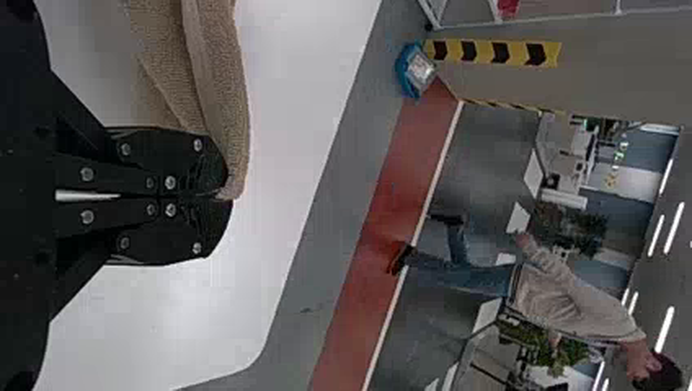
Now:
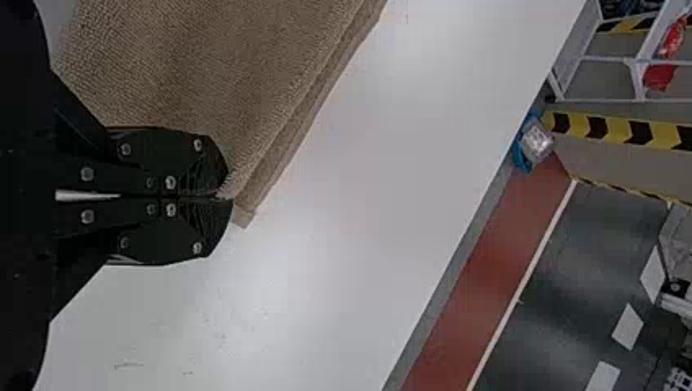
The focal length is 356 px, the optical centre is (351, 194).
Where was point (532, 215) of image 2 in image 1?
[427, 138]
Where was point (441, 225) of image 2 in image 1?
[304, 153]
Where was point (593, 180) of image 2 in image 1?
[473, 99]
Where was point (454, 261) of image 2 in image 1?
[363, 190]
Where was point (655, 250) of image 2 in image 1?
[533, 152]
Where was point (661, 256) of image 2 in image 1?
[538, 157]
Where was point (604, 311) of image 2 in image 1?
[498, 212]
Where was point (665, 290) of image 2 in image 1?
[543, 186]
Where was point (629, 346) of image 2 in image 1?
[520, 236]
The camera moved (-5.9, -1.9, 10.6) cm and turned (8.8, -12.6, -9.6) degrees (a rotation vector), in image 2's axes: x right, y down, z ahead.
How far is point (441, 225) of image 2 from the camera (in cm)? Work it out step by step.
Match in image 1: (304, 153)
Lens distortion: small
With the camera's turn undone = (304, 153) rotated by (-8.8, 12.6, 9.6) degrees = (385, 207)
Parallax in x = 385 - 441 = -56 px
Pixels from centre = 385 - 351 = 34 px
Depth = (focal length · move right - pixels from centre · move ahead) / parallax = (356 · (-5.9) - 34 · 10.6) / (-56) = (-2100.4 - 360.4) / (-56) = -2460.8 / (-56) = 43.9 cm
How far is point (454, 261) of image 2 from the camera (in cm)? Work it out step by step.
Match in image 1: (363, 190)
Lens distortion: small
With the camera's turn undone = (363, 190) rotated by (-8.8, 12.6, 9.6) degrees = (439, 255)
Parallax in x = 439 - 454 = -15 px
Pixels from centre = 439 - 351 = 88 px
Depth = (focal length · move right - pixels from centre · move ahead) / parallax = (356 · (-5.9) - 88 · 10.6) / (-15) = (-2100.4 - 932.8) / (-15) = -3033.2 / (-15) = 202.2 cm
